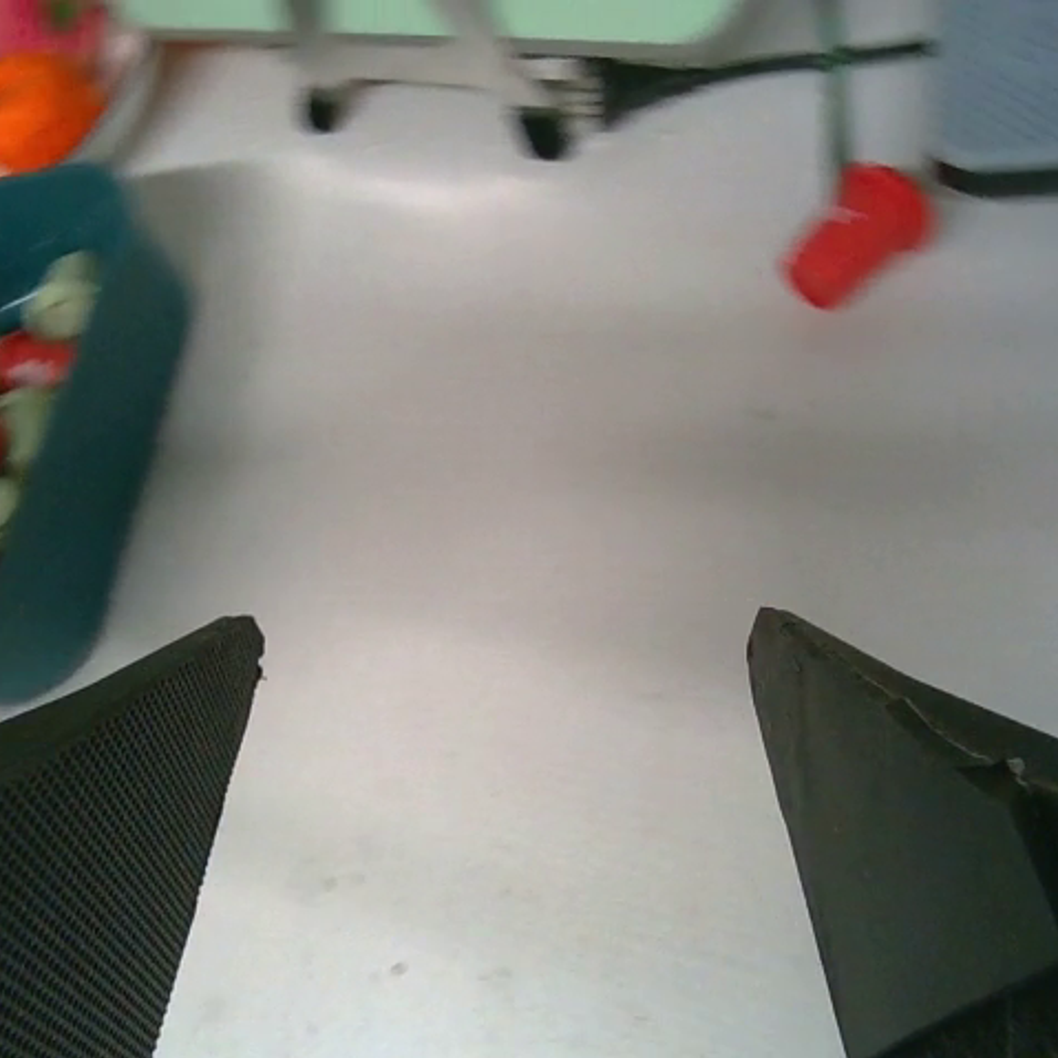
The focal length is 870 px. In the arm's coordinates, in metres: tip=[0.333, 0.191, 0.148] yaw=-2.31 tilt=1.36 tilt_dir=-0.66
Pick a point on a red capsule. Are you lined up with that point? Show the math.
Red capsule: pixel (855, 230)
Spot straight below the gripper: (644, 786)
Offset right in the picture ≈ 0.090 m
Offset up in the picture ≈ 0.166 m
Picture right, in the arm's axes = (cos(yaw), sin(yaw)) = (cos(-2.31), sin(-2.31)) = (-0.674, -0.739)
Picture up, in the arm's axes = (-sin(yaw), cos(yaw)) = (0.739, -0.674)
Move = offset right · picture right + offset up · picture up = 0.090 · (-0.674, -0.739) + 0.166 · (0.739, -0.674) = (0.062, -0.178) m
New position = tip + move = (0.333, 0.191) + (0.062, -0.178) = (0.395, 0.013) m
Distance to move = √(0.062² + (-0.178)²) = 0.188 m
Lined up (within 0.02 m)? 0.188 ≥ 0.02, so no
